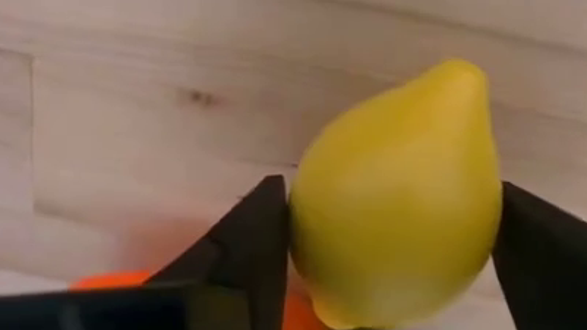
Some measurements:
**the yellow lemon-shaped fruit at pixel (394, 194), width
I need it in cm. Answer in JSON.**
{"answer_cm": 4.2}

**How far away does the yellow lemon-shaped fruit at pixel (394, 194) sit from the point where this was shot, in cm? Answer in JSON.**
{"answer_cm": 8.8}

